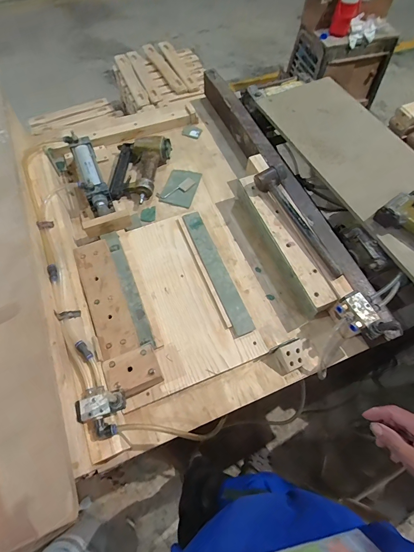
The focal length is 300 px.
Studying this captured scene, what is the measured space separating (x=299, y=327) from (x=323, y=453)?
84.7 centimetres

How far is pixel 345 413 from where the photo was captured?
1289mm

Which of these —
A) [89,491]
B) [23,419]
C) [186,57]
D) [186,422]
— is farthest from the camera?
[186,57]

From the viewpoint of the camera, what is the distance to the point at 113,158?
93.6cm

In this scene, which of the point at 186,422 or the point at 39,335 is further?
the point at 186,422

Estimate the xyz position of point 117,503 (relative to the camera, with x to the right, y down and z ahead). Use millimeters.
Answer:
(-359, 917, 1207)

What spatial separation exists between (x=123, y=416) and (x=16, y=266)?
36.7cm

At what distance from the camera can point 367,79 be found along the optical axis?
5.864ft

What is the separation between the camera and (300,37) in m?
1.792

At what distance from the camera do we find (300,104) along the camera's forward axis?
33.95 inches

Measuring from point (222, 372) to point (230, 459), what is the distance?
0.849 meters

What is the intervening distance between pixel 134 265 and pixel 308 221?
443mm

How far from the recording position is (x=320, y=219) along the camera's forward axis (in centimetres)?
74.7

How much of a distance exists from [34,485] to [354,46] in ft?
7.323

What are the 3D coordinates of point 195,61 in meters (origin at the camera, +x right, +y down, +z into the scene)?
(-0.068, -1.295, 1.808)

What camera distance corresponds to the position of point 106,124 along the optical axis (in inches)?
39.60

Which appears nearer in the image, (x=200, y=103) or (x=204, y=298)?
(x=204, y=298)

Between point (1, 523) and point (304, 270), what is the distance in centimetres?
68.2

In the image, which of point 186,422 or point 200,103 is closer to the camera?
point 186,422

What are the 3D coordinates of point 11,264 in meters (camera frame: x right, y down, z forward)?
(-0.385, -0.023, 0.591)

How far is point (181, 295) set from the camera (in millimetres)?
726

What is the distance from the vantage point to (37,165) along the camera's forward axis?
797mm

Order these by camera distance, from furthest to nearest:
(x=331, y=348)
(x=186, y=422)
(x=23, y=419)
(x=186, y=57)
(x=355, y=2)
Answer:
(x=186, y=57) → (x=355, y=2) → (x=331, y=348) → (x=186, y=422) → (x=23, y=419)
